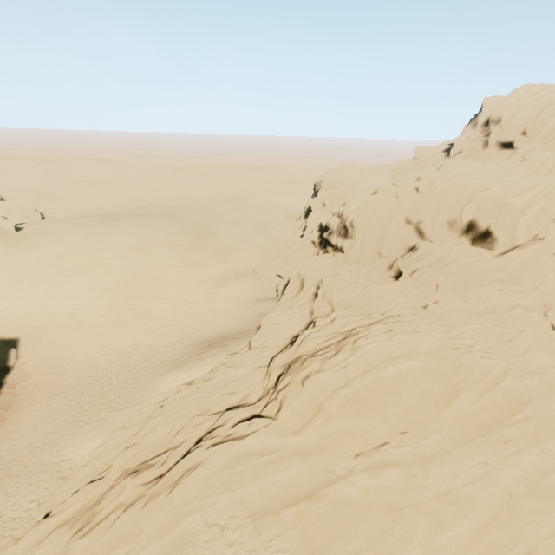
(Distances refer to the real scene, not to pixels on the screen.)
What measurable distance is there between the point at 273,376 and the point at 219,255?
33.4 m

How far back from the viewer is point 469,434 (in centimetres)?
1227

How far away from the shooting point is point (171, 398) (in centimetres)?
1809

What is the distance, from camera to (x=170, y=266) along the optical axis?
40.3m

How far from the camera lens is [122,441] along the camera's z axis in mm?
19969

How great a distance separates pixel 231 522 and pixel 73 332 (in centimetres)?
2699

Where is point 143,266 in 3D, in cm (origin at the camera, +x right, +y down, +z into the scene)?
(-1866, -151, 3866)

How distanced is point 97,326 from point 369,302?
2807 cm

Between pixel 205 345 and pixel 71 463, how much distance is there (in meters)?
13.1

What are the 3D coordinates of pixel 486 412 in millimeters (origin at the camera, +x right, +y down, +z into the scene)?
(9377, 6063, 12477)

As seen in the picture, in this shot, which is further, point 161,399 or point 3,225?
point 3,225

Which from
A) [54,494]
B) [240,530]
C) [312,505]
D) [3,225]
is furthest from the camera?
[3,225]

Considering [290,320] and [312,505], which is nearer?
[312,505]

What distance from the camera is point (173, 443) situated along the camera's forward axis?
1484cm

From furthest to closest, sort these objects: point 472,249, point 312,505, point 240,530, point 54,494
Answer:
1. point 472,249
2. point 54,494
3. point 312,505
4. point 240,530

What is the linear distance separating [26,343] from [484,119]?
2108 inches

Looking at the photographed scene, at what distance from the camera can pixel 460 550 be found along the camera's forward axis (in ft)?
34.6

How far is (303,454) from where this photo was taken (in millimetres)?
11898

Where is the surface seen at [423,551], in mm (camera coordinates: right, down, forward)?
(5500, 10331, 10445)

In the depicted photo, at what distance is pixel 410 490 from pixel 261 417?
685 cm

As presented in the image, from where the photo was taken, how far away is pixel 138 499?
12102mm

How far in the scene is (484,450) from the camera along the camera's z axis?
11.9 meters

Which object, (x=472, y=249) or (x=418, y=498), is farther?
(x=472, y=249)
